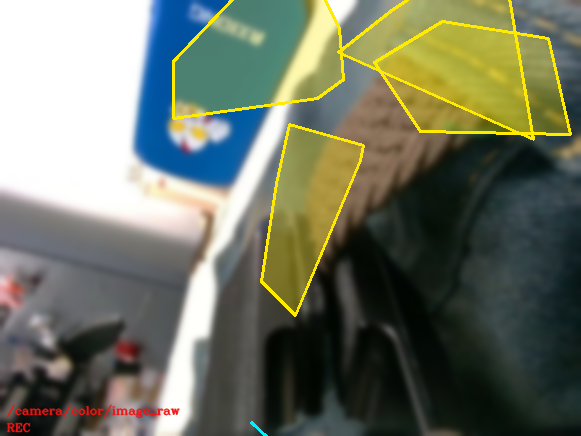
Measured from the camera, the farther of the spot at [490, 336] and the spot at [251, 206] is the spot at [251, 206].
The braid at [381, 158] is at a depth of 6.1 centimetres.
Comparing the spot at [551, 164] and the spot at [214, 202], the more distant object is the spot at [214, 202].
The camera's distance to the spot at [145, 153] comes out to 69.0 centimetres.
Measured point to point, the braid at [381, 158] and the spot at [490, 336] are 4.3 centimetres apart.
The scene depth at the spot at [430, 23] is 6.1 centimetres.
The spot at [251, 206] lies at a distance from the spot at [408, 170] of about 41.4 centimetres.
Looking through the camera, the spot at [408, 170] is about 5.7 centimetres away.
